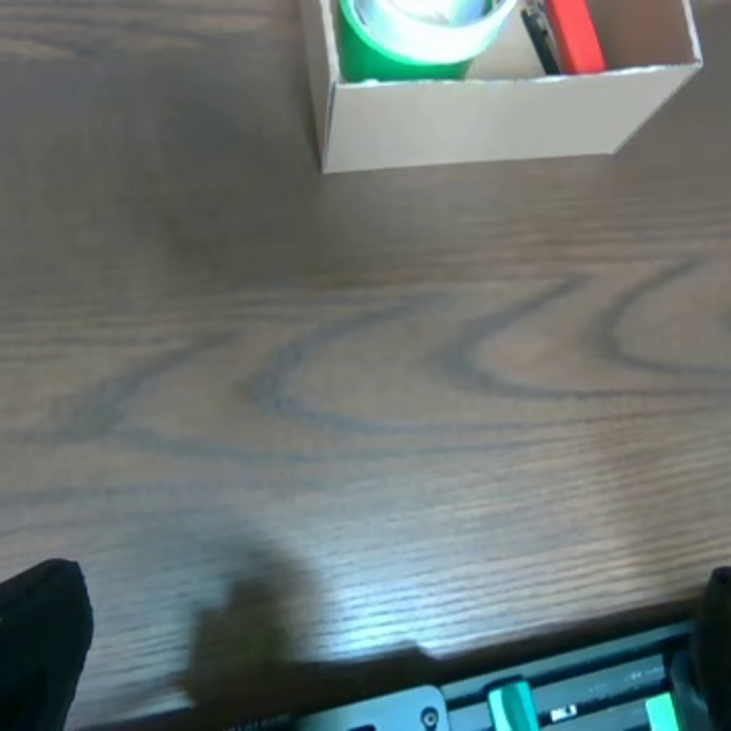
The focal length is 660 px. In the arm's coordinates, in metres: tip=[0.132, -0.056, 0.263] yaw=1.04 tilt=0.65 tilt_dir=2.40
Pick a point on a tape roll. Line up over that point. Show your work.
Tape roll: at (431, 41)
Where the gripper would land: (309, 516)
Gap right in the picture ~ 0.046 m
Gap up in the picture ~ 0.223 m
Picture right, in the arm's axes = (cos(yaw), sin(yaw)) = (cos(1.04), sin(1.04)) = (0.506, 0.862)
Picture up, in the arm's axes = (-sin(yaw), cos(yaw)) = (-0.862, 0.506)
Move = gap right * picture right + gap up * picture up = 0.046 * (0.506, 0.862) + 0.223 * (-0.862, 0.506) = (-0.169, 0.152) m
Target = tip + move = (0.132, -0.056) + (-0.169, 0.152) = (-0.037, 0.096) m
Distance to move = sqrt((-0.169)**2 + 0.152**2) = 0.227 m
Lined up before the move (within 0.02 m)? 0.227 >= 0.02, so no
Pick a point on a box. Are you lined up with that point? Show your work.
Box: at (390, 122)
Where the gripper would land: (309, 516)
Gap right in the picture ~ 0.033 m
Gap up in the picture ~ 0.203 m
Picture right, in the arm's axes = (cos(yaw), sin(yaw)) = (cos(1.04), sin(1.04)) = (0.506, 0.862)
Picture up, in the arm's axes = (-sin(yaw), cos(yaw)) = (-0.862, 0.506)
Move = gap right * picture right + gap up * picture up = 0.033 * (0.506, 0.862) + 0.203 * (-0.862, 0.506) = (-0.158, 0.131) m
Target = tip + move = (0.132, -0.056) + (-0.158, 0.131) = (-0.026, 0.075) m
Distance to move = sqrt((-0.158)**2 + 0.131**2) = 0.205 m
Lined up (within 0.02 m)? 0.205 >= 0.02, so no
